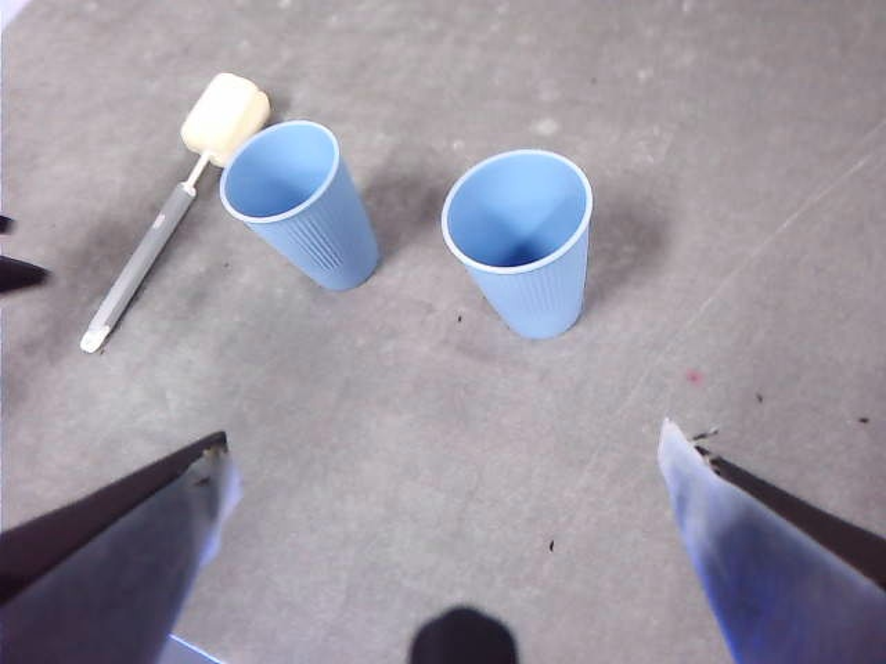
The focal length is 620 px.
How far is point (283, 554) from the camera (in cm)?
39.7
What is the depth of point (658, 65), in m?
0.501
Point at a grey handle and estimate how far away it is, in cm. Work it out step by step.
Position in the image: (115, 303)
Opposite edges: (85, 350), (189, 185)
Span in the image = √((189 - 85)² + (350 - 185)²) = 195 px
Real span ≈ 16.7 cm
Depth = focal length · real span / span in the image = 620 · 16.7 / 195 = 53.1 cm
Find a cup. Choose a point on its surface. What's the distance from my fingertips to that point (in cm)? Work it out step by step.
Where the fingertips would meet: pixel (453, 450), depth ≈ 13.4 cm
Cup: pixel (287, 186), depth ≈ 45.3 cm
Forward = object depth - fingertip depth = 45.3 - 13.4 = 31.9 cm
Right of the fingertips ≈ -12.1 cm
Down from the fingertips ≈ -13.0 cm
Straight-line distance = √(forward² + right² + down²) = √(31.9² + (-12.1)² + (-13.0)²) = 36.5 cm
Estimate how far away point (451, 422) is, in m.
0.408
